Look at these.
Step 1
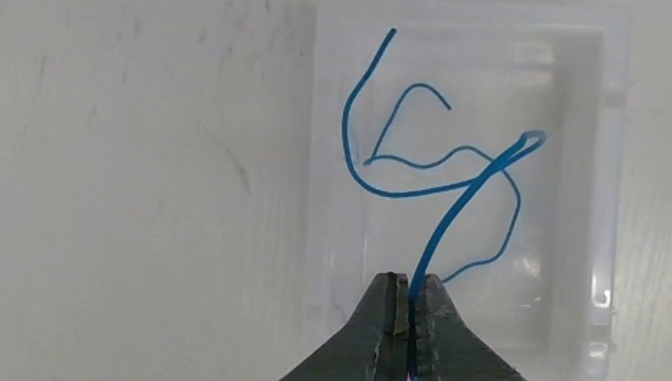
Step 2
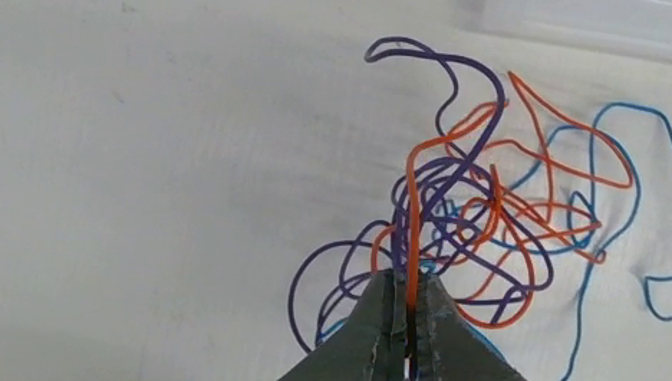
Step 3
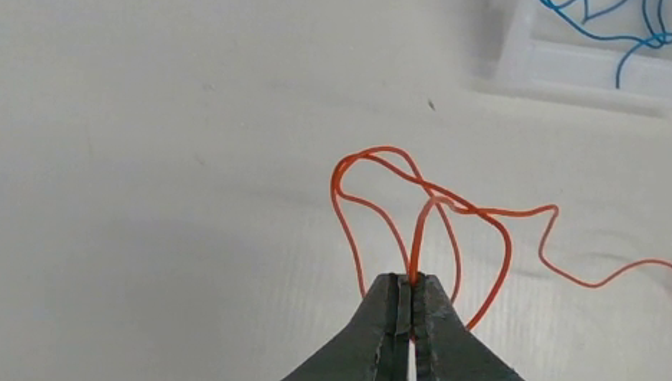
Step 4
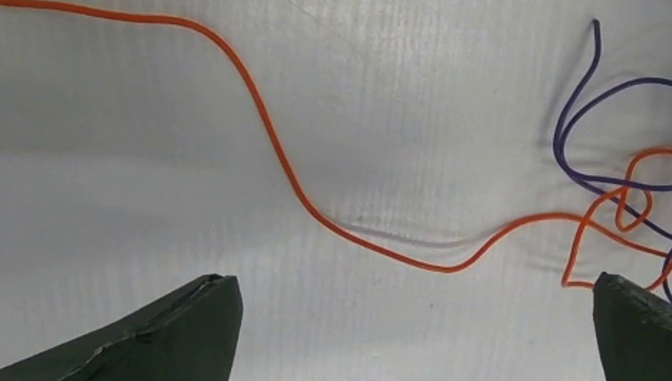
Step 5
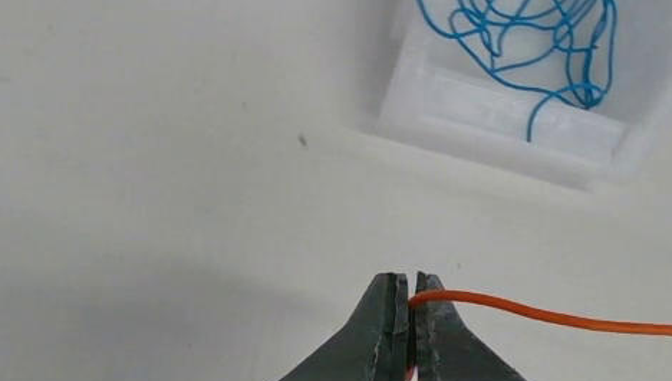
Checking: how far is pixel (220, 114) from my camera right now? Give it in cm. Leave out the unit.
28.3
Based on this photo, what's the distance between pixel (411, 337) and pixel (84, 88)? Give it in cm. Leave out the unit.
22.0
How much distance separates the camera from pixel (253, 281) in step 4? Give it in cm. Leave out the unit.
19.2
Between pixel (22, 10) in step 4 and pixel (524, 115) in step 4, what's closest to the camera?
pixel (22, 10) in step 4
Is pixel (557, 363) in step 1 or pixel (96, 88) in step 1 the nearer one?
pixel (557, 363) in step 1
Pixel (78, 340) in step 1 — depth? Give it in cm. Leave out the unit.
35.9
